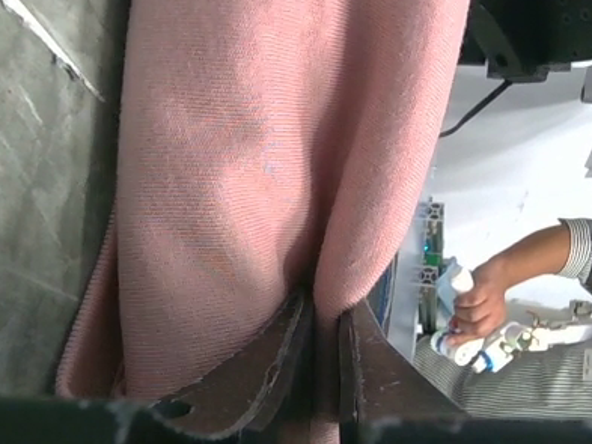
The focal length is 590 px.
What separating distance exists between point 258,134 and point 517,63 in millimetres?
180

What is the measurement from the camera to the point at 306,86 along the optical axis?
0.431 feet

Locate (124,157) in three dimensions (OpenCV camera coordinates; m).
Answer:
(-0.033, -0.012, 0.117)

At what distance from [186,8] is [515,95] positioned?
1.11 m

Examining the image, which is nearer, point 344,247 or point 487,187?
point 344,247

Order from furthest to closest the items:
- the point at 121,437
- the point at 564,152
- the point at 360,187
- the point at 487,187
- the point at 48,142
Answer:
1. the point at 487,187
2. the point at 564,152
3. the point at 360,187
4. the point at 48,142
5. the point at 121,437

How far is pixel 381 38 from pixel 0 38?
75 mm

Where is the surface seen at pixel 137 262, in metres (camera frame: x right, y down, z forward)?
(-0.030, 0.008, 0.118)

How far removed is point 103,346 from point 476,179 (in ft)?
4.22

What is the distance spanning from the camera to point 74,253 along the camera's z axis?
11.1 centimetres

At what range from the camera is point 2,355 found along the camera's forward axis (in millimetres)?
96

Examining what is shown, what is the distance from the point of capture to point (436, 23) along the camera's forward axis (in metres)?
0.13

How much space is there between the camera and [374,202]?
0.13 metres

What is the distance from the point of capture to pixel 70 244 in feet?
0.36

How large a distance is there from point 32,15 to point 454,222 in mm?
1422

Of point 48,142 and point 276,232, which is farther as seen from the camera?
point 276,232

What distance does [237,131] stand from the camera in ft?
0.39

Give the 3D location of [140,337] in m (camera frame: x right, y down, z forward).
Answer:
(-0.031, 0.023, 0.121)

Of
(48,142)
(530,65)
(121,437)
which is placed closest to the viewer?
(121,437)

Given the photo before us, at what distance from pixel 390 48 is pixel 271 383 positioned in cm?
7.9

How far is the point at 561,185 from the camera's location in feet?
4.20

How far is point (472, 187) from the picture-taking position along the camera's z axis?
4.406 feet

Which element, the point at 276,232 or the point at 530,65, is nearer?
the point at 276,232
